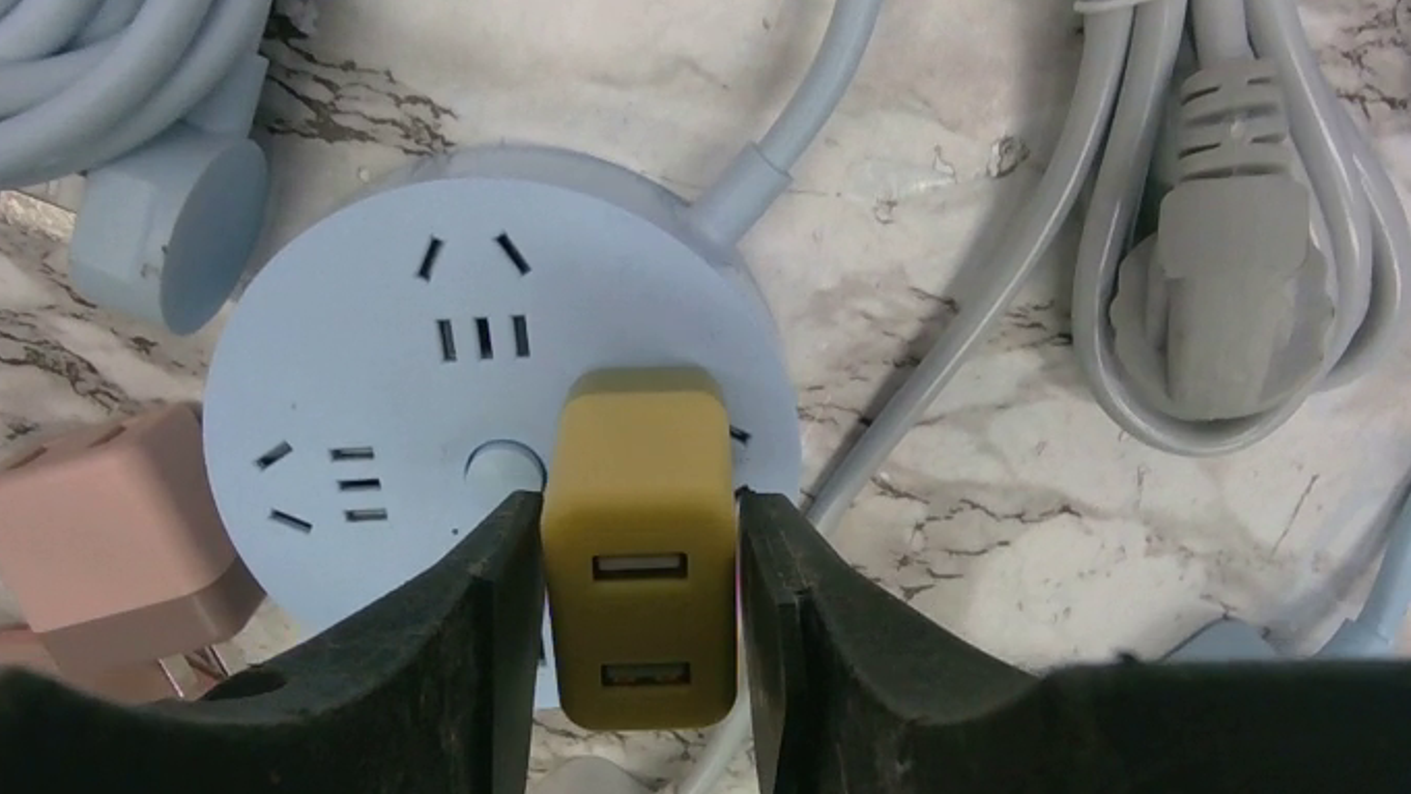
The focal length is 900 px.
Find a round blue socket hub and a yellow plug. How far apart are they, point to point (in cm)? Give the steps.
Round blue socket hub: at (508, 276), depth ≈ 14.8 cm
Yellow plug: at (641, 494), depth ≈ 12.1 cm
Difference across the image ≈ 4.0 cm
Depth difference = 14.8 − 12.1 = 2.7 cm
Distance = √(difference across the image² + depth difference²) = √(4.0² + 2.7²) = 4.8 cm
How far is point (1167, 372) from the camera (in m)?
0.149
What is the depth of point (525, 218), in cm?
14.4
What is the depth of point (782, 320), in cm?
18.2
